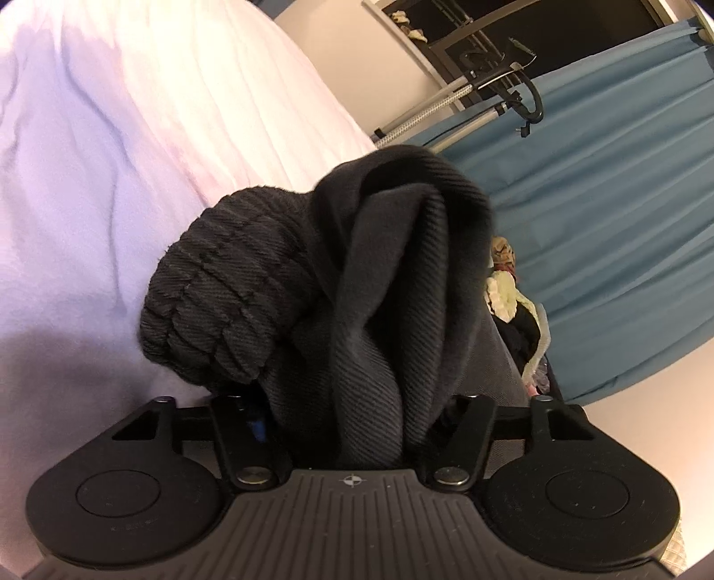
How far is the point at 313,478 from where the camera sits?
0.062 metres

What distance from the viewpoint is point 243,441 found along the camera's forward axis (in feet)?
0.239

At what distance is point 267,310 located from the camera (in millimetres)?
95

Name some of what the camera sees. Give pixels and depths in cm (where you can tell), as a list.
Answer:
- ribbed elastic cuff (223, 295): 9.5 cm
- bedsheet (112, 156): 11.7 cm
- dark grey garment (379, 277)

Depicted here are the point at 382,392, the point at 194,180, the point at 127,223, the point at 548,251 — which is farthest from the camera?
the point at 548,251

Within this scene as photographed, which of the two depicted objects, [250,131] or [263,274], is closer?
[263,274]

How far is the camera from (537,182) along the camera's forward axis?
1.193 m

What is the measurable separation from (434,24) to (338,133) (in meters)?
1.464

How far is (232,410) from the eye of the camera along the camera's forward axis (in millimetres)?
88

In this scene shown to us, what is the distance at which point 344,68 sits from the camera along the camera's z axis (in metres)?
1.240

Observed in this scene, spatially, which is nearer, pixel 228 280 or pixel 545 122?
pixel 228 280

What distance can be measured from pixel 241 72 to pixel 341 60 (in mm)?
1338

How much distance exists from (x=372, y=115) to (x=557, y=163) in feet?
2.724

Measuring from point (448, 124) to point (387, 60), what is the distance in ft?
1.552

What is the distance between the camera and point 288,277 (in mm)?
98

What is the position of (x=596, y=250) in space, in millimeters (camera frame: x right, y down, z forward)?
(1132, -218, 1217)

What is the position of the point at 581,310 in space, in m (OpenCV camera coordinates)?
(1.102, 0.062, 1.318)

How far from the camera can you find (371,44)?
3.812 ft
